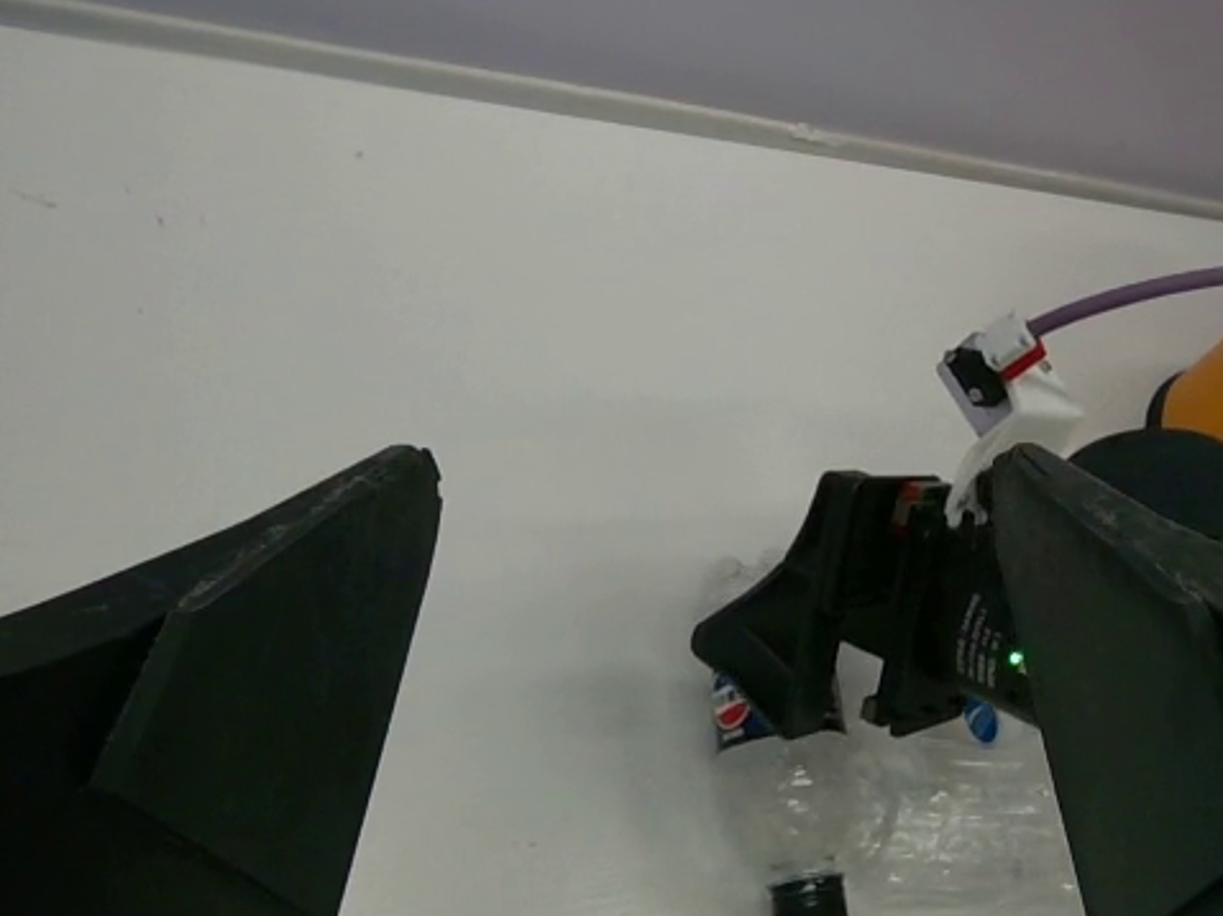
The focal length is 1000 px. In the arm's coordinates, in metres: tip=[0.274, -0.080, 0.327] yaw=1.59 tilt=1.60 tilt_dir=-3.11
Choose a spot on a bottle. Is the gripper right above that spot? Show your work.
Bottle: at (812, 817)
Spot straight below the gripper: (457, 913)
Offset right in the picture ≈ 0.148 m
Offset up in the picture ≈ 0.048 m
Picture right, in the arm's axes = (cos(yaw), sin(yaw)) = (cos(1.59), sin(1.59)) = (-0.019, 1.000)
Picture up, in the arm's axes = (-sin(yaw), cos(yaw)) = (-1.000, -0.019)
Move = offset right * picture right + offset up * picture up = 0.148 * (-0.019, 1.000) + 0.048 * (-1.000, -0.019) = (-0.051, 0.147) m
New position = tip + move = (0.274, -0.080) + (-0.051, 0.147) = (0.223, 0.067) m
Length of the move = sqrt((-0.051)^2 + 0.147^2) = 0.156 m
Lined up (within 0.02 m)? 0.156 >= 0.02, so no
